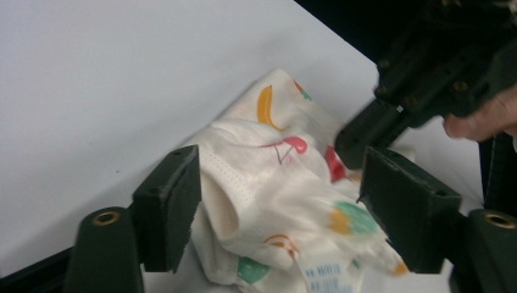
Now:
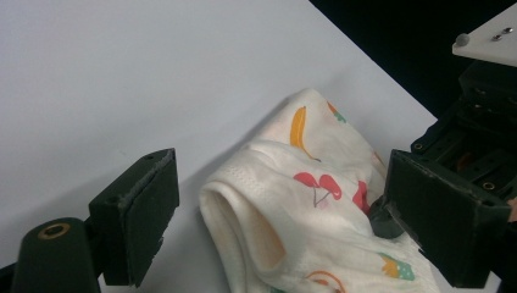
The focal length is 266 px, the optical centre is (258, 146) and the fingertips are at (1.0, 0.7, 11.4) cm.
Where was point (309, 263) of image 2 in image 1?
[263, 227]
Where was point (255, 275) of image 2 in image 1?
[218, 244]
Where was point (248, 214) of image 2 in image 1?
[208, 188]
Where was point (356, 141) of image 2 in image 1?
[324, 114]
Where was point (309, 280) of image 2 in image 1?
[267, 244]
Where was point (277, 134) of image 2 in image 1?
[242, 113]
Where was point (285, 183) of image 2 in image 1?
[245, 154]
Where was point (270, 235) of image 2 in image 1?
[227, 205]
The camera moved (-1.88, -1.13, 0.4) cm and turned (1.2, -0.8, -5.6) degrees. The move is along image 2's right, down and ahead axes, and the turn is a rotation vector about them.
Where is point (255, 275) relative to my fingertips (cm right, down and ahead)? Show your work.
In image 1: (218, 244)
Lens distortion: small
Corrected for the turn = (218, 244) rotated by (-1.2, 0.8, 5.6) degrees = (212, 246)
Parallax in x = 212 - 255 = -43 px
Pixels from centre = 212 - 258 = -46 px
Depth = (focal length * move right - pixels from centre * move ahead) / parallax = (266 * (-1.88) - (-46) * 0.4) / (-43) = (-500.08 - (-18.4)) / (-43) = -481.68 / (-43) = 11.2 cm
Right of the camera = (x - centre x) * depth / focal length = (255 - 258) * 11.2 / 266 = -0.1 cm
Down from the camera = (y - centre y) * depth / focal length = (275 - 146) * 11.2 / 266 = 5.4 cm
From the fingertips = (right, down, depth) - fingertips = (-0.1, 5.4, 11.2) - (1.0, 0.7, 11.4) = (-1.1, 4.7, -0.2) cm
Between the fingers? no
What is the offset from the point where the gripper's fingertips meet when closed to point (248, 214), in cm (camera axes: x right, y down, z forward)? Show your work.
In image 1: (208, 188)
Lens distortion: small
Corrected for the turn = (208, 188) rotated by (-1.2, 0.8, 5.6) degrees = (208, 189)
Parallax in x = 208 - 248 = -40 px
Pixels from centre = 208 - 258 = -50 px
Depth = (focal length * move right - pixels from centre * move ahead) / parallax = (266 * (-1.88) - (-50) * 0.4) / (-40) = (-500.08 - (-20)) / (-40) = -480.08 / (-40) = 12.0 cm
Right of the camera = (x - centre x) * depth / focal length = (248 - 258) * 12.0 / 266 = -0.5 cm
Down from the camera = (y - centre y) * depth / focal length = (214 - 146) * 12.0 / 266 = 3.1 cm
From the fingertips = (right, down, depth) - fingertips = (-0.5, 3.1, 12.0) - (1.0, 0.7, 11.4) = (-1.5, 2.4, 0.6) cm
Between the fingers? no
